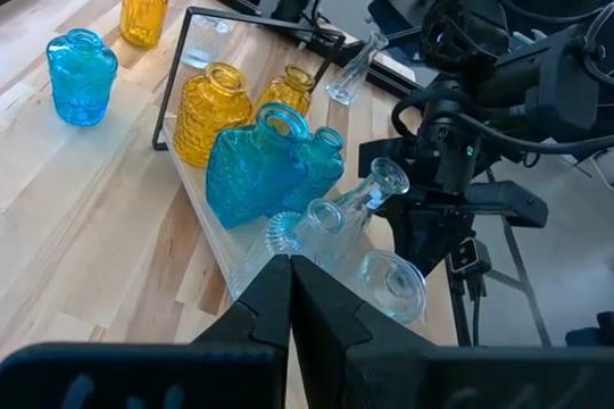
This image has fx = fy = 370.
After an up-down flip of the picture, where would the teal-blue vase seen at (81, 60) sit relative to the amber vase seen at (215, 108): left or right?
Answer:
left
Would shifting the teal-blue vase seen at (81, 60) a little to the left in the picture bring it closer to the amber vase seen at (215, 108) there?
Answer:
no
